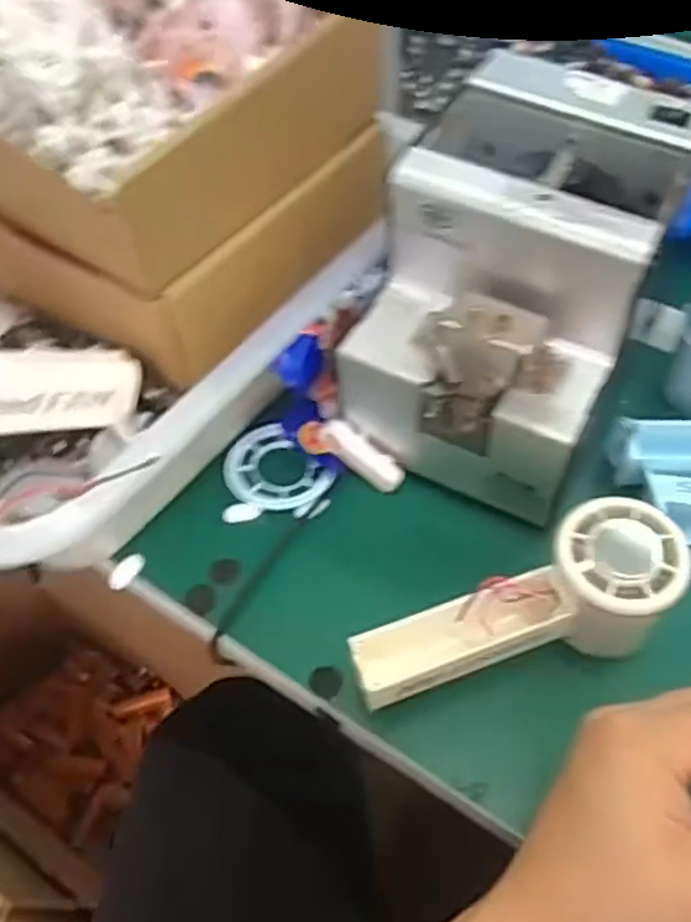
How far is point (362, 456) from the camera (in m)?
0.431
